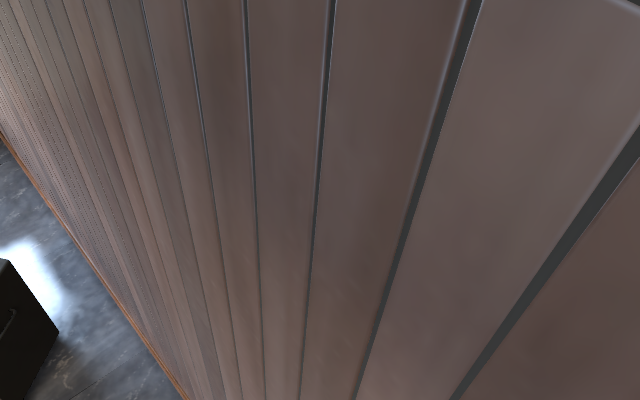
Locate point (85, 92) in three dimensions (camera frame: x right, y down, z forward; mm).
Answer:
(-439, -201, 1007)

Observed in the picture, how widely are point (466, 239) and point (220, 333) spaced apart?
0.872m

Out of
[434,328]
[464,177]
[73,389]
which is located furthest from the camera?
[73,389]

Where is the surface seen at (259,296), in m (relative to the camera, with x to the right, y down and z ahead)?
(-0.088, 0.141, 0.786)

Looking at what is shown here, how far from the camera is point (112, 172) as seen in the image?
1.186 m

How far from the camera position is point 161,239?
3.708 ft

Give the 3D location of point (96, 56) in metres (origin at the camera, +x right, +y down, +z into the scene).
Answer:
(-0.344, -0.221, 0.827)

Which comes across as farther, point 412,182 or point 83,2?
point 83,2

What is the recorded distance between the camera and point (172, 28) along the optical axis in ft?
1.814

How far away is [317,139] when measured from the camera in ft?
1.442

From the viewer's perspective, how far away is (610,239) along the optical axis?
268 millimetres

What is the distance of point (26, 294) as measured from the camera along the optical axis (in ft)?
7.421

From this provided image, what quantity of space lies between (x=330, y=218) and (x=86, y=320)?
2.541 meters

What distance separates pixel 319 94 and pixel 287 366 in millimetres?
565

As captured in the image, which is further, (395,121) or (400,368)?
(400,368)

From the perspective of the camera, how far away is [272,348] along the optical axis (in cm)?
86.7

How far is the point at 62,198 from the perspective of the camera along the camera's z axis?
7.749 feet

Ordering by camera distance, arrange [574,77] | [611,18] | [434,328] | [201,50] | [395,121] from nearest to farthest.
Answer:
[611,18] < [574,77] < [395,121] < [434,328] < [201,50]

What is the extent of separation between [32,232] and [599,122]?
3.239 metres

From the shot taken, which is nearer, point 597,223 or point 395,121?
point 597,223

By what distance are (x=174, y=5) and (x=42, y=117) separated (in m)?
1.289

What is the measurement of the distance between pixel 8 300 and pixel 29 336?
275mm

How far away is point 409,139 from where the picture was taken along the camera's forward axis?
349mm
